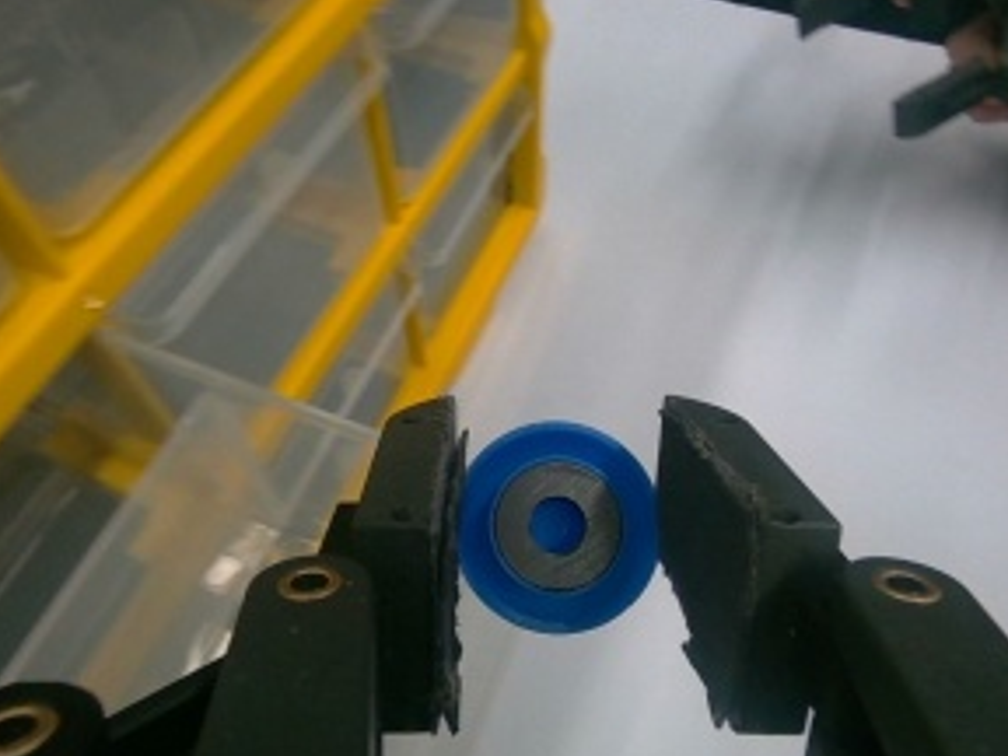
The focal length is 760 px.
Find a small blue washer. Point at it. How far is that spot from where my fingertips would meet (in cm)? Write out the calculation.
Where the fingertips would meet: pixel (558, 463), depth ≈ 11.4 cm
Small blue washer: pixel (547, 442), depth ≈ 9.1 cm
Ahead = object depth - fingertip depth = 9.1 - 11.4 = -2.3 cm
Right of the fingertips ≈ -0.3 cm
Down from the fingertips ≈ -0.4 cm
Straight-line distance = √(ahead² + right² + down²) = √((-2.3)² + (-0.3)² + (-0.4)²) = 2.4 cm
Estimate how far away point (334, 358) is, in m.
0.27
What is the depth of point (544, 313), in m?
0.42
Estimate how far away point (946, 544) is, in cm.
34.7
